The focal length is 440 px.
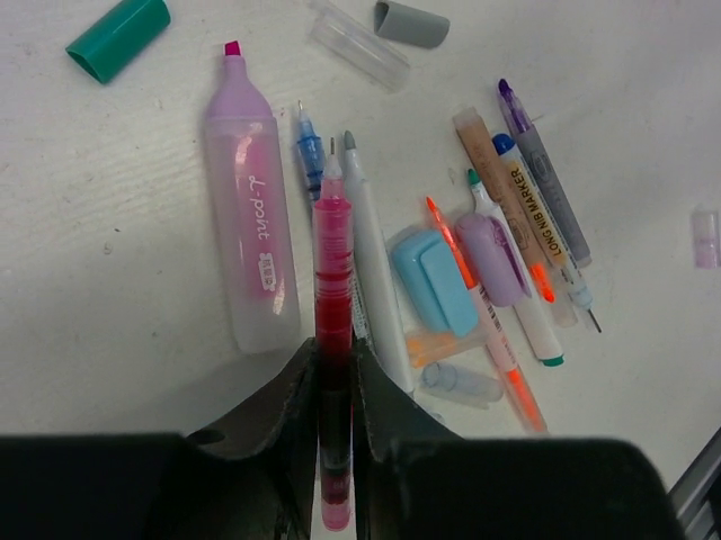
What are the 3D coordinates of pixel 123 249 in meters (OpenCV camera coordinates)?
(-0.077, -0.008, 0.138)

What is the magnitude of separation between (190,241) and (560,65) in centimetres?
20.2

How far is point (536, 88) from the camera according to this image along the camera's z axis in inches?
8.59

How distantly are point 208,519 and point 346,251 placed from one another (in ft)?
0.230

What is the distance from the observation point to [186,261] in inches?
5.78

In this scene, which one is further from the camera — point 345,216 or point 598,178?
point 598,178

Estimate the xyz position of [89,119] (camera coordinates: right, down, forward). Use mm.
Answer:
(-84, -47, 132)

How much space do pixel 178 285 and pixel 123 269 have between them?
0.017 metres

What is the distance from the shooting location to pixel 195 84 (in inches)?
5.70

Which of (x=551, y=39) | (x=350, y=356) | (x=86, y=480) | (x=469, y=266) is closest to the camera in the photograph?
(x=86, y=480)

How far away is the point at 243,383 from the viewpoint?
0.158 metres

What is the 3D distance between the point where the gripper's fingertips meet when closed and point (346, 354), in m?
0.029

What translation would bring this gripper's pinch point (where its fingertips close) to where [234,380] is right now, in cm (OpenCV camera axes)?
(-3.9, 1.4, 0.8)

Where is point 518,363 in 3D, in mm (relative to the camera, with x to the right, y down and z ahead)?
(77, 46, 222)

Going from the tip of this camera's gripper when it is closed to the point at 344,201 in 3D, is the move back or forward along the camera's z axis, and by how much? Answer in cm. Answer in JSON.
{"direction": "back", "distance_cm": 4.7}

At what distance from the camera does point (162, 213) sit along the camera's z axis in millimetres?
143

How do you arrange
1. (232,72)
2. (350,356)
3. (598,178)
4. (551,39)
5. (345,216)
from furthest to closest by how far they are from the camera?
(598,178), (551,39), (232,72), (350,356), (345,216)

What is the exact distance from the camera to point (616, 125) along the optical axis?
250mm

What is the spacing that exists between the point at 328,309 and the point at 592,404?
0.211 m

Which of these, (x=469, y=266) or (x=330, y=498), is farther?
(x=469, y=266)

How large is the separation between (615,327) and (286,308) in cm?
20.7

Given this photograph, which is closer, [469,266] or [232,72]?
[232,72]

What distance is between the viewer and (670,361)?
0.956 ft

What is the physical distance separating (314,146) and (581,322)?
0.179 meters

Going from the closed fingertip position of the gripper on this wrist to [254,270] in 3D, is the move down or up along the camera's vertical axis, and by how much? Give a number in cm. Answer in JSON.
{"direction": "up", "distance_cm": 2.5}

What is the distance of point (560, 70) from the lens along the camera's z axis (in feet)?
0.740

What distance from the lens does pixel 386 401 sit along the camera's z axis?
0.300 ft
